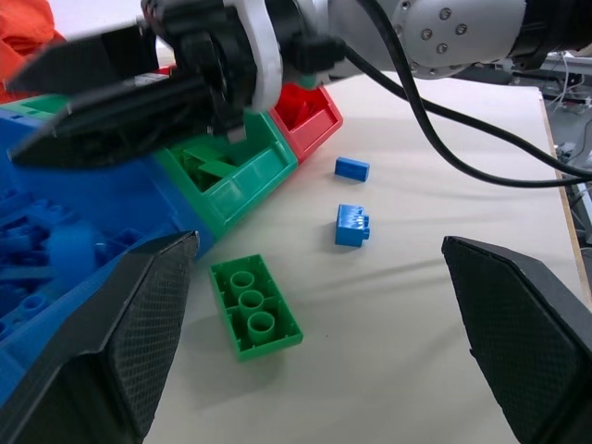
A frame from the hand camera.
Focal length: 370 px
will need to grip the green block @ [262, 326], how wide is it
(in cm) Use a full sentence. The physical width of the green block @ [262, 326] comes out to 3.0 cm.
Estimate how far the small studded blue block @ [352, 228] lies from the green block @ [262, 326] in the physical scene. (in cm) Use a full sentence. The direct distance between the green block @ [262, 326] and the small studded blue block @ [352, 228] works out to 10.3 cm.
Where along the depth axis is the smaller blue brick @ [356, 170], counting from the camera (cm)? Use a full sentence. The camera's distance to the smaller blue brick @ [356, 170] comes out to 32.9 cm.
